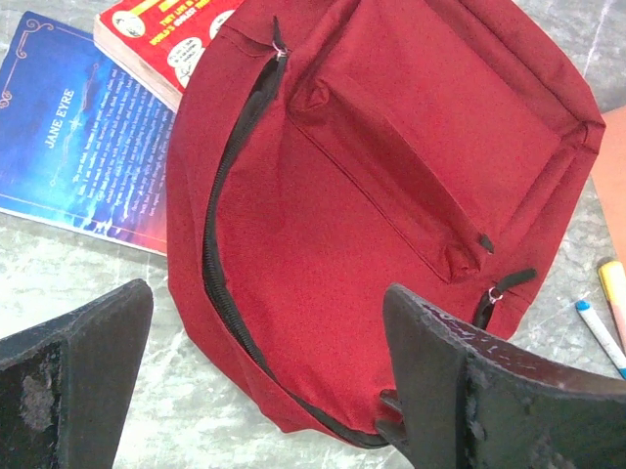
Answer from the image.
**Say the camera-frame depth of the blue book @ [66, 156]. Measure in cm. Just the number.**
29.0

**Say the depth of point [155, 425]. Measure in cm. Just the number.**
32.2

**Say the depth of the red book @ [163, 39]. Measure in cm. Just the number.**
30.9

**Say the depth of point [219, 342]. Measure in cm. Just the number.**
29.0

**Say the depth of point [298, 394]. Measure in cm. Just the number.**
26.8

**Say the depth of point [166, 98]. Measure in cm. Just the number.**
31.4

